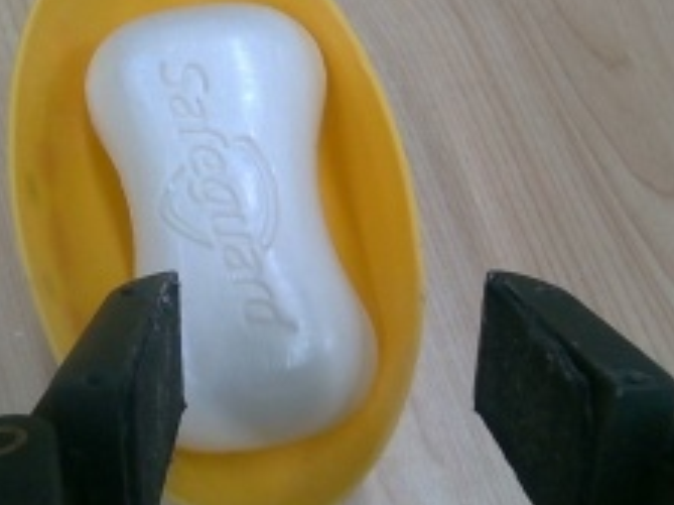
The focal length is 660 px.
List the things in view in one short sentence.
A white bar of soap, a yellow oval dish, a wood-grain surface and two black gripper fingers are in view.

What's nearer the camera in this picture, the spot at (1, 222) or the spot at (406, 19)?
the spot at (1, 222)

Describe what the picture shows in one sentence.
A white bar of Safeguard soap rests in a yellow oval dish on a light wood-grain surface, with black gripper fingers at the lower edges.

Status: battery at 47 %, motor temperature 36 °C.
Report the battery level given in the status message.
47 %

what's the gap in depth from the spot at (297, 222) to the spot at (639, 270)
5.7 centimetres

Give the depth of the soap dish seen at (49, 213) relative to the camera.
14.8 centimetres

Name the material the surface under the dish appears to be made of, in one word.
Wood

